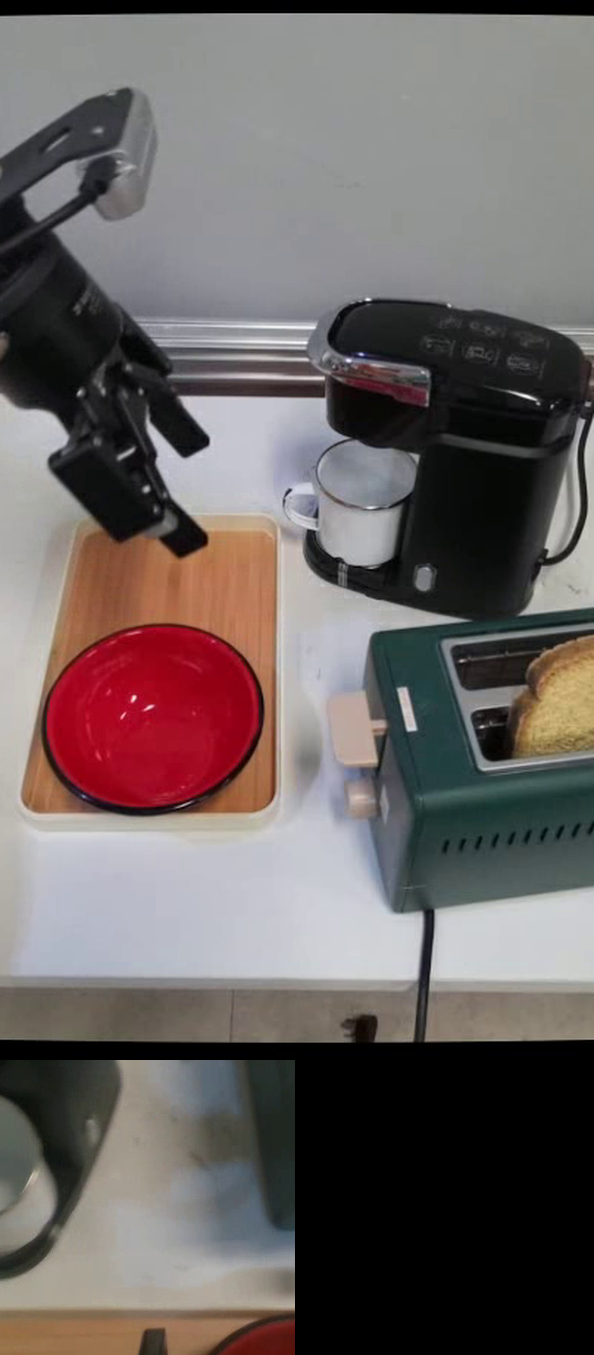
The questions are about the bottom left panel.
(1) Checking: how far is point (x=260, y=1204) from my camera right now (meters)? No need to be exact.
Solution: 0.45 m
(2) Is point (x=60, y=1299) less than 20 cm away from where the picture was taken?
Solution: no
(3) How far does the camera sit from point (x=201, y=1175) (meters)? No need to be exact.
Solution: 0.46 m
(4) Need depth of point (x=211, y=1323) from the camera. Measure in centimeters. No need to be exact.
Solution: 42 cm
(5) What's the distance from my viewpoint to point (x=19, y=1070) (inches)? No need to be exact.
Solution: 13 in
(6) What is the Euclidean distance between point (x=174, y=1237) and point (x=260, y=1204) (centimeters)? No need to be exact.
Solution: 7 cm
